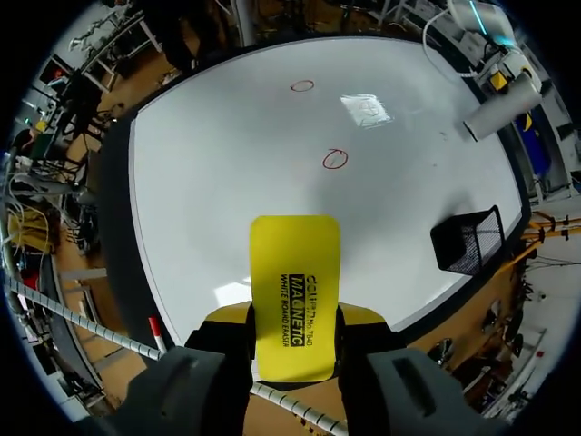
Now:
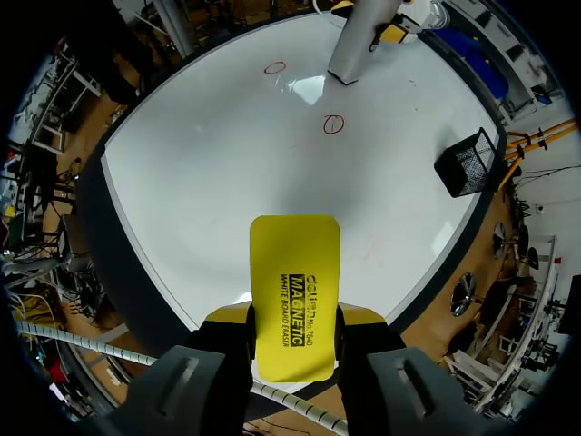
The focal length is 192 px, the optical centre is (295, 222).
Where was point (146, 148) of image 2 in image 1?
[168, 130]
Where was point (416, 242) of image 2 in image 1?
[378, 302]
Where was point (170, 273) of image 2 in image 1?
[152, 245]
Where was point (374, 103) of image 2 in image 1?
[389, 147]
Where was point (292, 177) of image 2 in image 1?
[275, 201]
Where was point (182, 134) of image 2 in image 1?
[199, 129]
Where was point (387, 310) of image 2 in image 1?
hidden
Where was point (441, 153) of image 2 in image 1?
[445, 219]
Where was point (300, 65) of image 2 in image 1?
[327, 89]
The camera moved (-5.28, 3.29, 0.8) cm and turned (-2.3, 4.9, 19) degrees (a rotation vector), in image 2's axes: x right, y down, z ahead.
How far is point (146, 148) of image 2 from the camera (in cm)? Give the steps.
Match in image 1: (168, 130)
Lens distortion: too large to triangulate
Depth by eye: about 23.0 cm
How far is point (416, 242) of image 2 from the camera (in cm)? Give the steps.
Match in image 1: (378, 302)
Lens distortion: too large to triangulate
Depth by eye: about 24.0 cm
